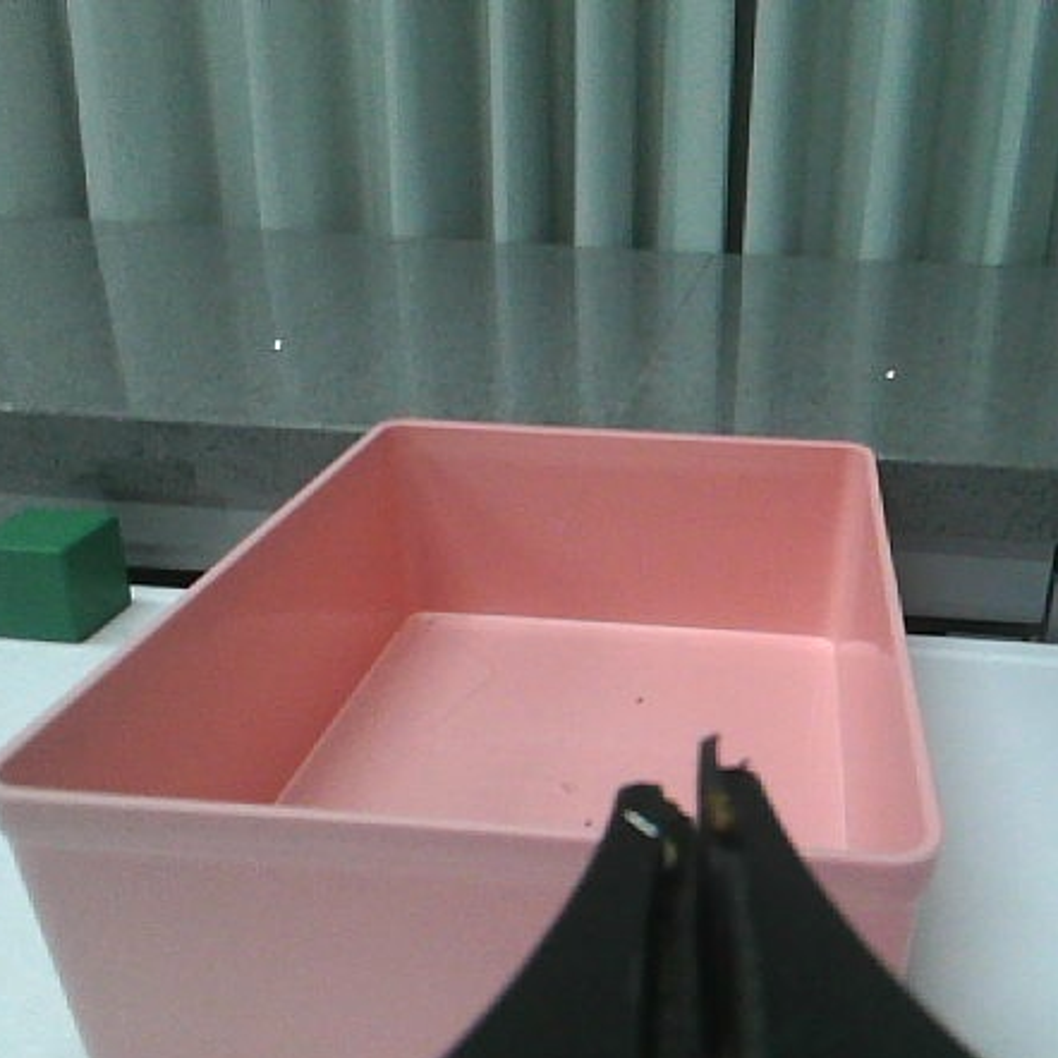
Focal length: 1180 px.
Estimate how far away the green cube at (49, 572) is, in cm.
59.5
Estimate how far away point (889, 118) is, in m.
1.094
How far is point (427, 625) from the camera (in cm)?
59.5
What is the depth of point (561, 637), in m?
0.587
